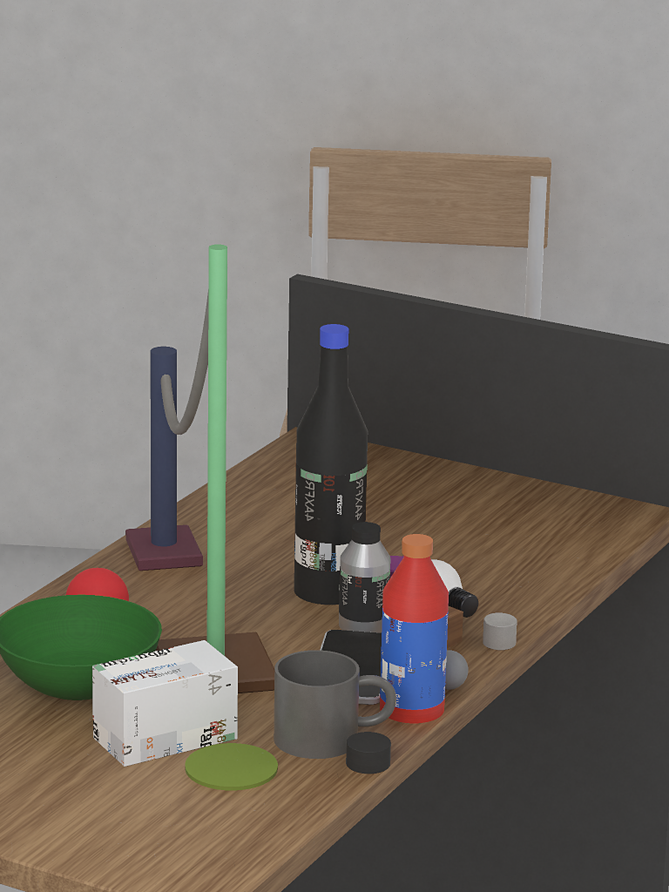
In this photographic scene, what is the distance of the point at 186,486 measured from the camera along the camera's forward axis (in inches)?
214.15

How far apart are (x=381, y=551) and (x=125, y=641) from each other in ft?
0.936

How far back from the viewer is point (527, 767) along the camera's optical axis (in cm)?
358.4

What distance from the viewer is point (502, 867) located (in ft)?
11.978

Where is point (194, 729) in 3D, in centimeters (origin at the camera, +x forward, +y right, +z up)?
(277.2, -13.5, -27.3)

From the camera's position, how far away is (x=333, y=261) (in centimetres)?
525.1

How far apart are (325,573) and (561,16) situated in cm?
219.5

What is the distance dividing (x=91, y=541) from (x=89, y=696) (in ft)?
8.713

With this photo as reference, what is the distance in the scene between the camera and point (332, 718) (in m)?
2.755

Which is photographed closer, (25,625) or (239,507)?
(25,625)

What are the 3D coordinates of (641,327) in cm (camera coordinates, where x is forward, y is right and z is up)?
(524.4, 55.9, 21.6)

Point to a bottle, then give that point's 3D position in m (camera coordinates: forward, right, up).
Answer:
(415, 634), at (2.806, 0.079, -0.184)

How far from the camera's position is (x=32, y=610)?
2.945 meters

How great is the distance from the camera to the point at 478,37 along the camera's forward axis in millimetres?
5075

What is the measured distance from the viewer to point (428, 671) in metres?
2.824

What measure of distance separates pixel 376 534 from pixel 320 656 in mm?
228

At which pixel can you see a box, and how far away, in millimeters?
(165, 702), 2744 millimeters

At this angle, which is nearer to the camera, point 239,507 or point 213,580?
point 213,580

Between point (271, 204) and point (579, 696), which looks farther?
point (271, 204)
